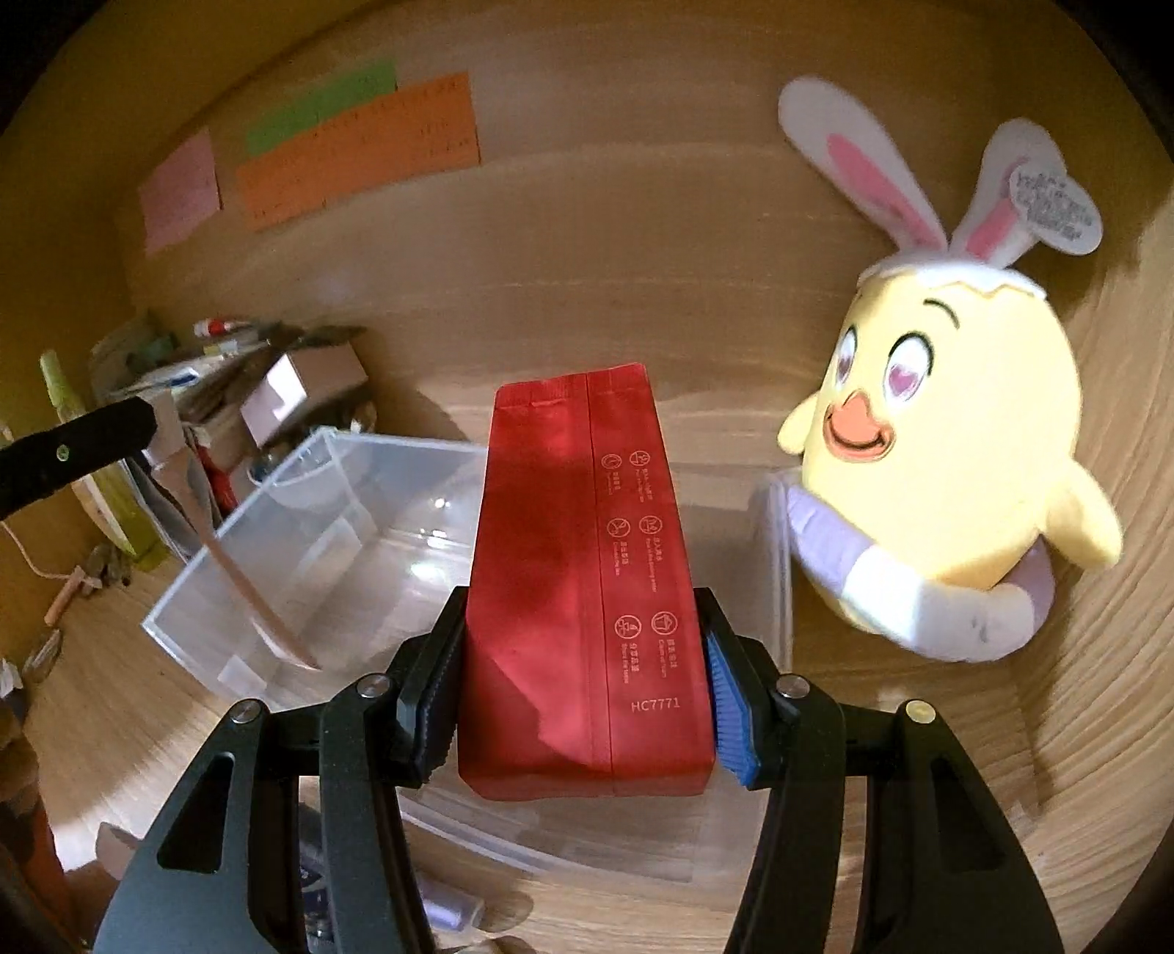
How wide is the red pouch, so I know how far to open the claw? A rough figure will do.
approximately 0.05 m
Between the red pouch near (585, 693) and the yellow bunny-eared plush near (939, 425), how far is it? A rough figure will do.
approximately 0.14 m
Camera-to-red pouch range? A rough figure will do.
approximately 0.09 m
